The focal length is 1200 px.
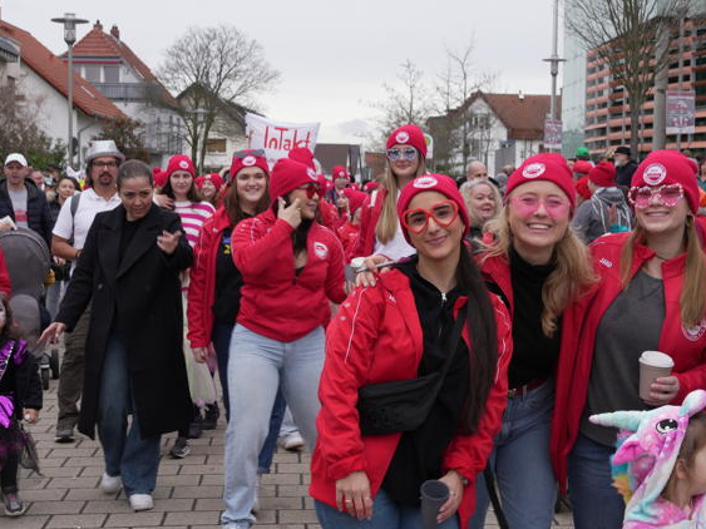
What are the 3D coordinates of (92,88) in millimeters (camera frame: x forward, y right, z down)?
(70391, -14830, -10020)

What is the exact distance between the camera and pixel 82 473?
26.0ft

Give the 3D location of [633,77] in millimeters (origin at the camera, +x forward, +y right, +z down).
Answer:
(30927, 7288, -4856)

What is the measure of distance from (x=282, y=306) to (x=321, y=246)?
408mm

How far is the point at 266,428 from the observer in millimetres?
6110

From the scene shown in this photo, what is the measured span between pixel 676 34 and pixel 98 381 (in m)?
31.0

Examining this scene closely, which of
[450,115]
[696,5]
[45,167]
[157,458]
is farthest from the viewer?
[450,115]

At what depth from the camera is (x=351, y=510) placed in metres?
3.53

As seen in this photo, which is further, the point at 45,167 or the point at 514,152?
the point at 514,152

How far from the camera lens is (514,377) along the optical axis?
161 inches

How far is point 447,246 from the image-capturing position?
12.1ft

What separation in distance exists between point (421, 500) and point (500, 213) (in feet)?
4.16

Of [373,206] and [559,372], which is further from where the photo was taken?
[373,206]

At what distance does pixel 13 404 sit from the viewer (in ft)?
22.6

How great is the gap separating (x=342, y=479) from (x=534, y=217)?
3.64ft

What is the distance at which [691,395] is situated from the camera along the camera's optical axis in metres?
3.33

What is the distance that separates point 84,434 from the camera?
7027 millimetres

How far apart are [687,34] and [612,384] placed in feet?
123

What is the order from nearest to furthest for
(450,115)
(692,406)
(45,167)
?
1. (692,406)
2. (45,167)
3. (450,115)

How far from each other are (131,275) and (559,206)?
3.52 meters

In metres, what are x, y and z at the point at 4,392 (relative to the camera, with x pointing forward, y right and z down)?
(6.91, -1.96, 0.73)

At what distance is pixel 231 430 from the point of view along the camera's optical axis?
6.06 meters

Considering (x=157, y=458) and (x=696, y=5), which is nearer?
(x=157, y=458)
